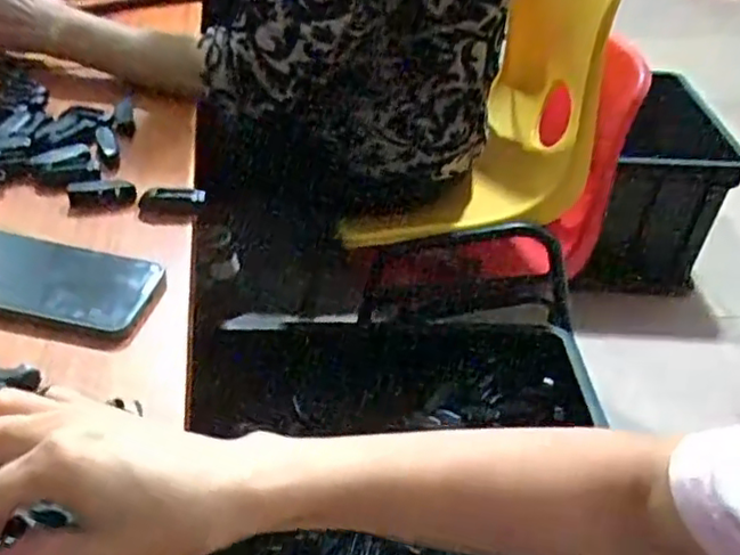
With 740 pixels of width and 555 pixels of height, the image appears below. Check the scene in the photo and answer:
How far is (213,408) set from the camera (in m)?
0.901

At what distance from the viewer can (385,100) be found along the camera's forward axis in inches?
32.64

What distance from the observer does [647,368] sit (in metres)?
1.378

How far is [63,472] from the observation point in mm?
267

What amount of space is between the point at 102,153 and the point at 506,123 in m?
0.655

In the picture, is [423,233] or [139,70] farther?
[423,233]

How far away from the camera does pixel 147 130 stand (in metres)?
0.723

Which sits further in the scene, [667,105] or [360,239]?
[667,105]

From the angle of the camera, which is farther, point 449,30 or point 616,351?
point 616,351

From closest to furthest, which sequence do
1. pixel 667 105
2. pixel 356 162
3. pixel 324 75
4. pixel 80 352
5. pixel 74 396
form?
1. pixel 74 396
2. pixel 80 352
3. pixel 324 75
4. pixel 356 162
5. pixel 667 105

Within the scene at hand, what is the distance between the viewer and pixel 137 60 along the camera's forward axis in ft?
2.515

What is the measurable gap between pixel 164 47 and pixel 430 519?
0.592 metres

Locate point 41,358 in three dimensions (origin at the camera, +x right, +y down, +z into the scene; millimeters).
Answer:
(-219, 54, 468)

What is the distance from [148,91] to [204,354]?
324 mm

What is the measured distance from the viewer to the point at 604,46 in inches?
36.19

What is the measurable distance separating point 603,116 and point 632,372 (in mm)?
630

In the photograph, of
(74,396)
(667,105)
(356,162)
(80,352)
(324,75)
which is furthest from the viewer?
(667,105)

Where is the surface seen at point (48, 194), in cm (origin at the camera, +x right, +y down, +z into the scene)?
(-27.7, -7.2, 60.4)

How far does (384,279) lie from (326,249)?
0.290 feet

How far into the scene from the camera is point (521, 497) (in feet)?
1.108

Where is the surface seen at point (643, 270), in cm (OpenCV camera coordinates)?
(60.9, -1.5, 163.8)

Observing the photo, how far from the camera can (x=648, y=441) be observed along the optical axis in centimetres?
36.2

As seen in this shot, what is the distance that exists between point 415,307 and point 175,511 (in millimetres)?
738
